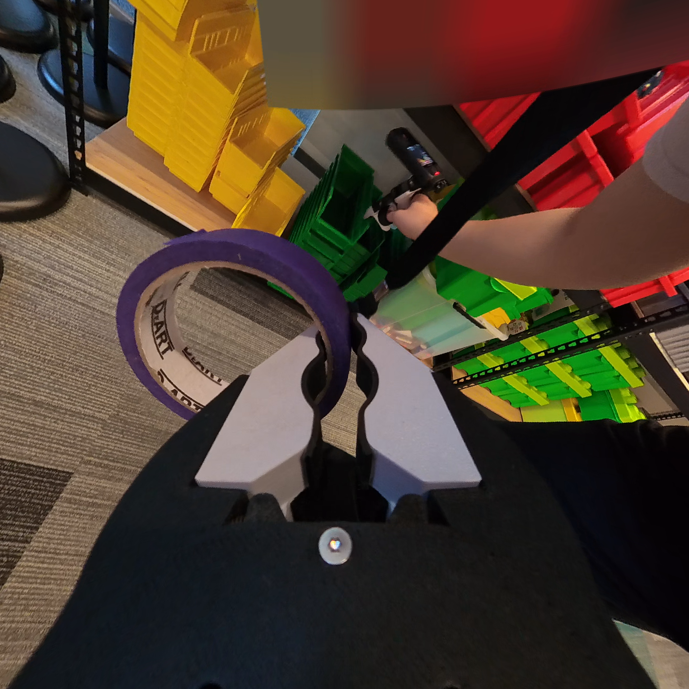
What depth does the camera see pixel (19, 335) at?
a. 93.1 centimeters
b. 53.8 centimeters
b
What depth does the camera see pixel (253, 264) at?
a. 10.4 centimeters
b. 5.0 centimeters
a
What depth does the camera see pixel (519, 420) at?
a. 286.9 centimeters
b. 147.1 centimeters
b
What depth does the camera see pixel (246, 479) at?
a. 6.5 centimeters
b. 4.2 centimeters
a
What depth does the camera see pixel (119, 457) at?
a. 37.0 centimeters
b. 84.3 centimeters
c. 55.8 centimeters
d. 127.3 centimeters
c
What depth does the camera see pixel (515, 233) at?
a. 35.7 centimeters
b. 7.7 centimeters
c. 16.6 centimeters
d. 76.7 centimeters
a
